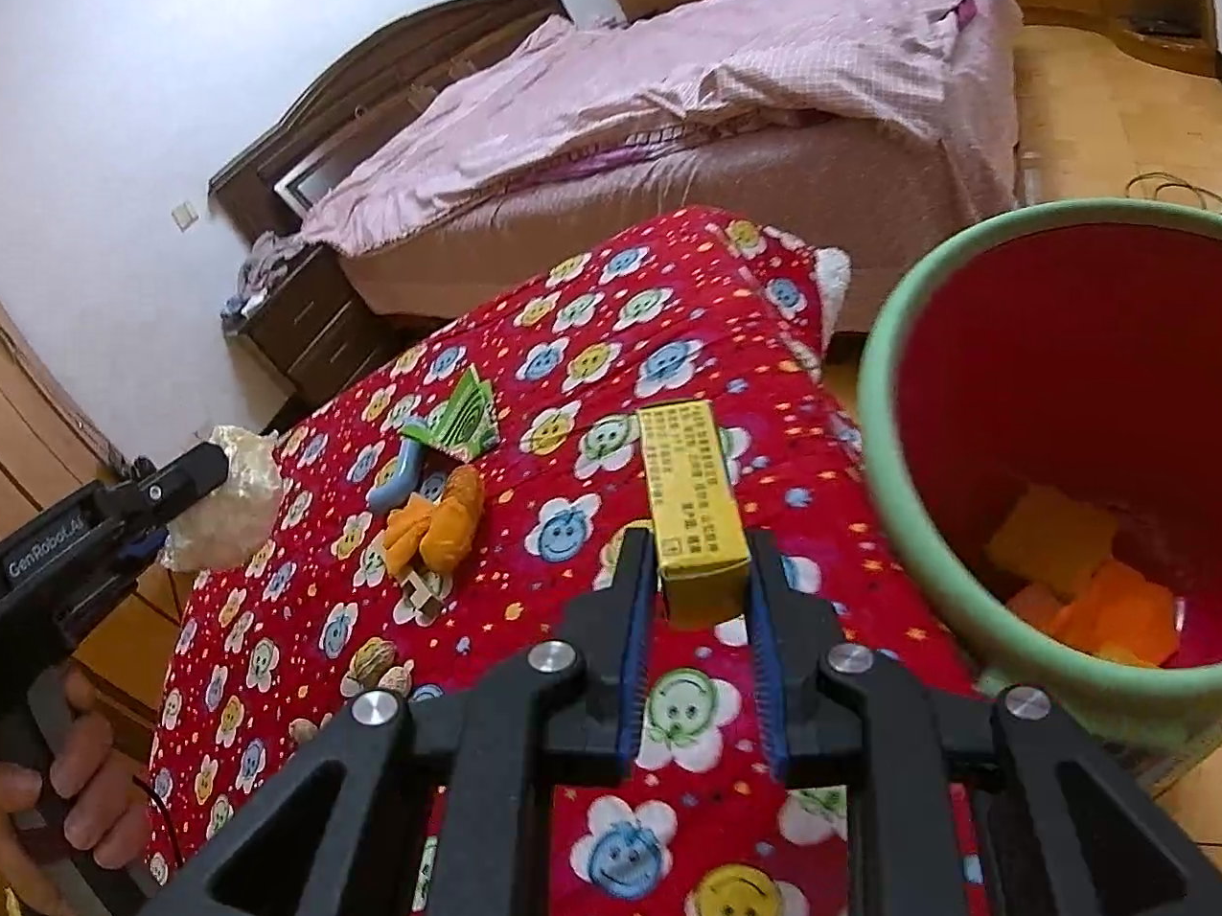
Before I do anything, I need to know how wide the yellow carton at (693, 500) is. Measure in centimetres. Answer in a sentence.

The real-world width of the yellow carton at (693, 500) is close to 1.7 centimetres.

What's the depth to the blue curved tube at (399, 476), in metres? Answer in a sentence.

Along the camera's viewing axis, the blue curved tube at (399, 476) is 0.326 metres out.

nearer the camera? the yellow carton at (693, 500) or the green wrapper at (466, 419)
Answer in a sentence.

Of the yellow carton at (693, 500) and the green wrapper at (466, 419), nearest the camera position is the yellow carton.

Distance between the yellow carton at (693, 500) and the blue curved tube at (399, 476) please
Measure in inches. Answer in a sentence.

Between the yellow carton at (693, 500) and the blue curved tube at (399, 476), the distance is 11.1 inches.

